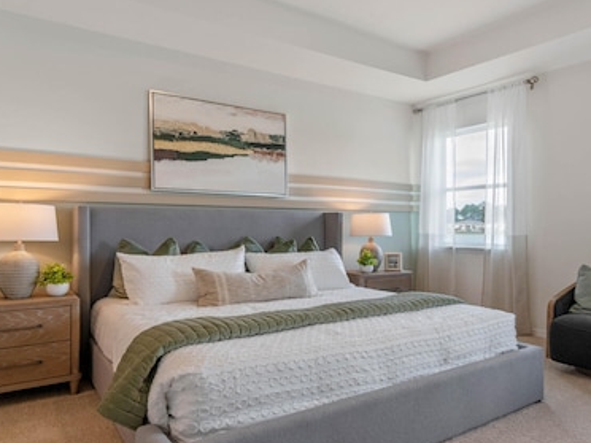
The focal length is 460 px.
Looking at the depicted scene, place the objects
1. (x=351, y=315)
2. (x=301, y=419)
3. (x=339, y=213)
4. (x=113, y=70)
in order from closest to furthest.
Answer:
(x=301, y=419) < (x=351, y=315) < (x=113, y=70) < (x=339, y=213)

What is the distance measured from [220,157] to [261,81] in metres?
0.88

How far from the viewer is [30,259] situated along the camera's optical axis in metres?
3.14

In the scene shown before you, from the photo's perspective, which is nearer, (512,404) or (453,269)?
(512,404)

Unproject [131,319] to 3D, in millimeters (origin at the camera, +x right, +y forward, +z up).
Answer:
(-891, 2603, -540)

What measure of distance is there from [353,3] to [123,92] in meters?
1.96

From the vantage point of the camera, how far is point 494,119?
455 cm

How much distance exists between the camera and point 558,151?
4.13 m

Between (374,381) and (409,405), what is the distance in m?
0.21

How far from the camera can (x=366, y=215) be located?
4762 mm

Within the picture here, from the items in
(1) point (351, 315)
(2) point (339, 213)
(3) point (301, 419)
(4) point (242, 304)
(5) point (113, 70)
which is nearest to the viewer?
(3) point (301, 419)

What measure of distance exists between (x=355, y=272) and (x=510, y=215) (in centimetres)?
165

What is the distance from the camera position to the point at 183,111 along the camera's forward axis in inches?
156

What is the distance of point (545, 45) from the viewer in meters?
3.59

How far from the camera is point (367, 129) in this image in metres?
5.15

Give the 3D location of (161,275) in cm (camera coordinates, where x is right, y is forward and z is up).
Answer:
(-91, 323, -37)

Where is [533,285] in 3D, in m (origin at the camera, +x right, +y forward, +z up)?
(2.35, 4.34, -0.63)

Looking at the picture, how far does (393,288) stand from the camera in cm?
466

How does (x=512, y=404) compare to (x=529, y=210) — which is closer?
(x=512, y=404)

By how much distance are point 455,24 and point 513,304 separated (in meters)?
2.68

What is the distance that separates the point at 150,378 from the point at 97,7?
8.42ft

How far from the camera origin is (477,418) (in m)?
2.40

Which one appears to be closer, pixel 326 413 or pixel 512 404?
pixel 326 413
